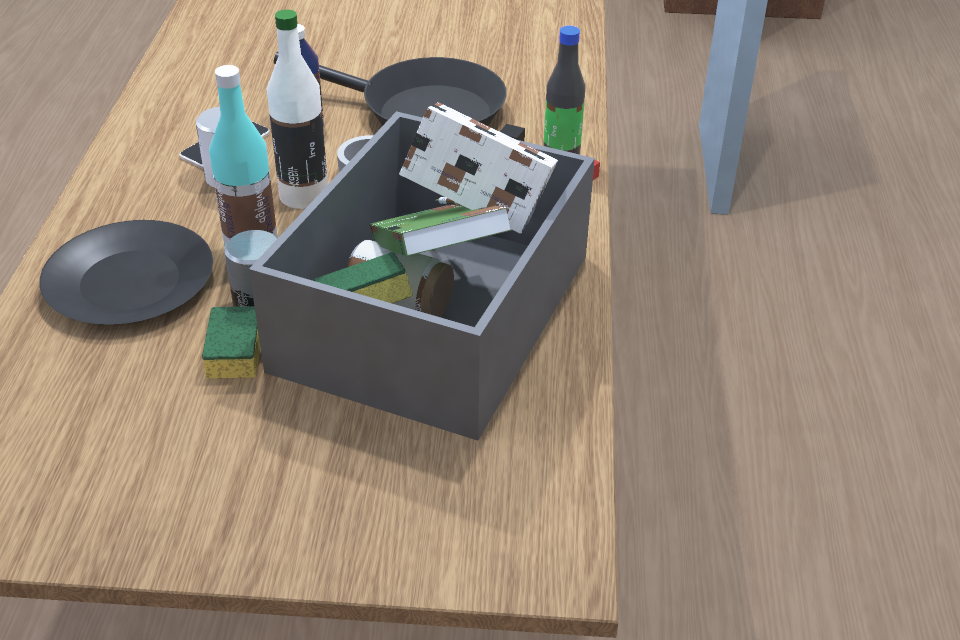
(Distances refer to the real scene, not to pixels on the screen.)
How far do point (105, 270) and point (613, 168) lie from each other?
1910 millimetres

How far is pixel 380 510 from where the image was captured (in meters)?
1.353

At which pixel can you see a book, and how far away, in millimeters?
(438,228), 1448 millimeters

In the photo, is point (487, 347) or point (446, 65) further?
point (446, 65)

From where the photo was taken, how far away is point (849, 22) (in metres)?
4.021

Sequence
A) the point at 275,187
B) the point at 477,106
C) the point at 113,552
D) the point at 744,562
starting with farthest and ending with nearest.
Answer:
the point at 744,562
the point at 477,106
the point at 275,187
the point at 113,552

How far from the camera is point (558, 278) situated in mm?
1598

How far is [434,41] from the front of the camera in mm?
2217

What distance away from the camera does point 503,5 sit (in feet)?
7.662

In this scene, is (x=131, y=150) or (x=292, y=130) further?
(x=131, y=150)

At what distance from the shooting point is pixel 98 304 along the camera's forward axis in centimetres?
161.8

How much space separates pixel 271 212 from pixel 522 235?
0.363m

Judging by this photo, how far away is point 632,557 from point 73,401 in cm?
119.2

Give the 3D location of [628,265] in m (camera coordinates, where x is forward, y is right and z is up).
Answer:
(2.983, 0.375, 0.138)

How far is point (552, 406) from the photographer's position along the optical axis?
58.44 inches

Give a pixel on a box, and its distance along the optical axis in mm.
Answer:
(477, 165), 1507 mm

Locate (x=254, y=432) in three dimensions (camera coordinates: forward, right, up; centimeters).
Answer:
(144.4, -27.5, -13.7)

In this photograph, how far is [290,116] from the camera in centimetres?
169.7

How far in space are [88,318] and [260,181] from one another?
0.292m
